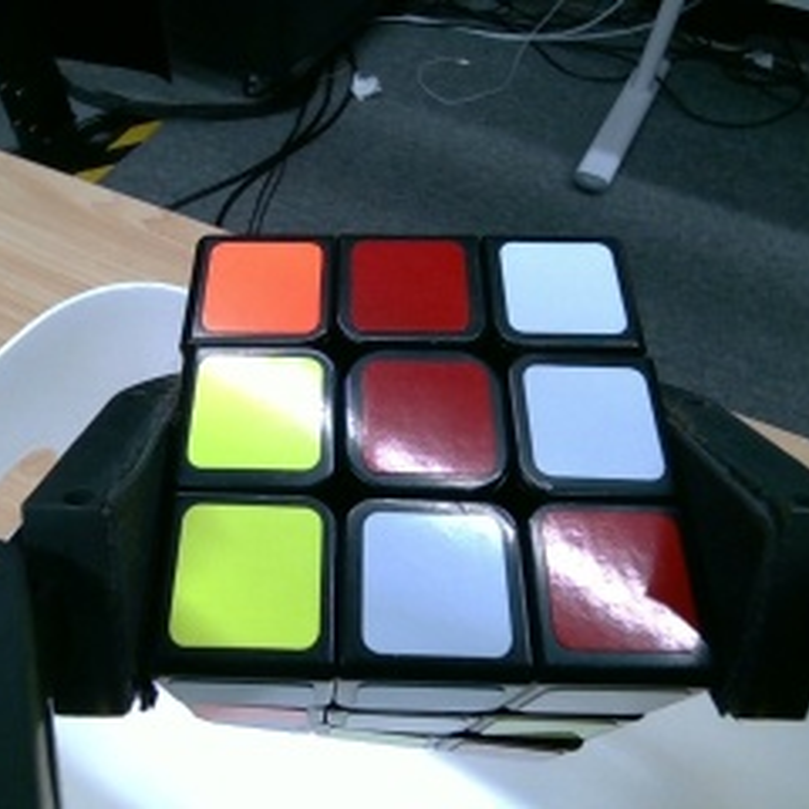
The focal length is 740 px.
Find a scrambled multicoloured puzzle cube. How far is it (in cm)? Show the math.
Pixel: (429, 594)
Edges: (177, 486), (672, 498)
Size in pixels = sqrt((672 - 177)**2 + (498 - 486)**2) = 495 px
Physical size ~ 5.8 cm
Distance from the camera = focal length * physical size / size in pixels = 740 * 5.8 / 495 = 8.7 cm
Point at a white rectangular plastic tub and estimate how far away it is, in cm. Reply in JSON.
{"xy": [156, 760], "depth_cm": 27.5}
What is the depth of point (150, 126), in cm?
153.2
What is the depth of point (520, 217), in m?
1.379
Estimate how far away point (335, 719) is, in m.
0.095
